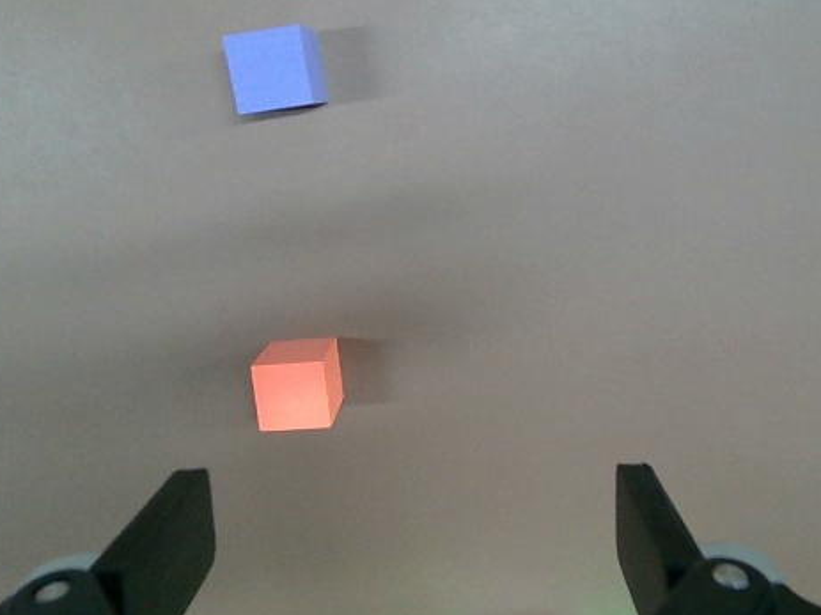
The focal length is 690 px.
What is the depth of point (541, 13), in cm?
56.8
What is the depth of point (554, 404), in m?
0.639
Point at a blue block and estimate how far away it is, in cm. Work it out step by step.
Position in the image: (275, 70)
Edges: (269, 28), (281, 109)
Span in pixels = √((281 - 269)² + (109 - 28)²) = 82 px
Physical span ≈ 6.0 cm
Distance = focal length · physical span / span in pixels = 690 · 6.0 / 82 = 50.5 cm
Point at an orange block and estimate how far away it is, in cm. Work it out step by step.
Position in the image: (297, 374)
Edges: (295, 341), (300, 428)
Span in pixels = √((300 - 295)² + (428 - 341)²) = 87 px
Physical span ≈ 7.6 cm
Distance = focal length · physical span / span in pixels = 690 · 7.6 / 87 = 60.3 cm
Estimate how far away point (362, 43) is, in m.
0.576
